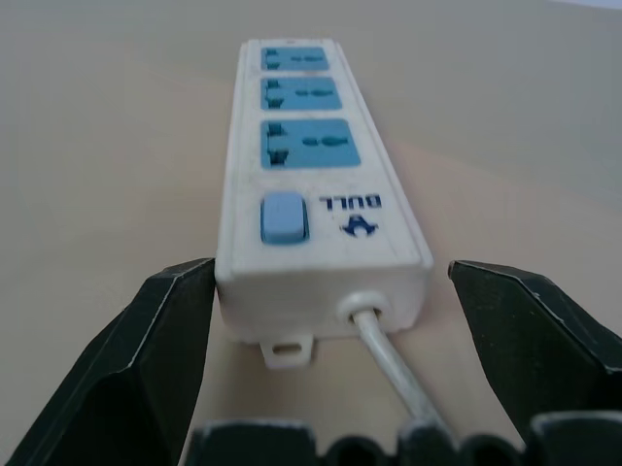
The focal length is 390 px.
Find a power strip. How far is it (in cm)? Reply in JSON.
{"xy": [312, 175], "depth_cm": 12.4}
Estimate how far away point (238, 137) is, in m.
0.143
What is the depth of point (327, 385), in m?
0.113
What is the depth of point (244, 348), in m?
0.120
